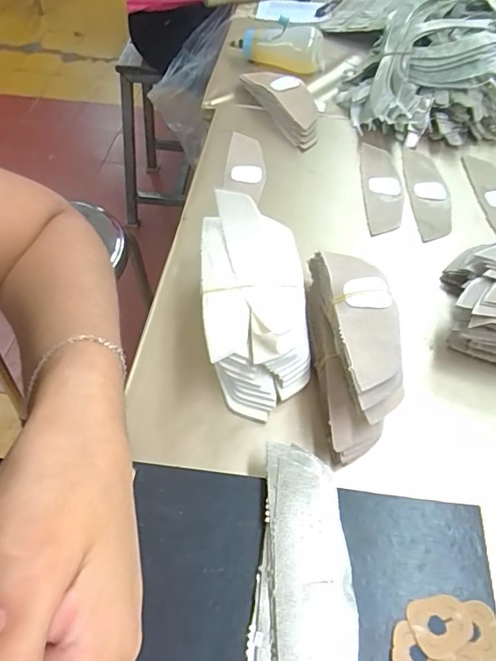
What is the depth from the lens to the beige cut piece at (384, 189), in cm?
63.0
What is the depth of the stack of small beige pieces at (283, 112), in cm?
71.4
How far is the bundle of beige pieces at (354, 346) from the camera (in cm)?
43.4
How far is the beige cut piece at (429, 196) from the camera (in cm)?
62.2
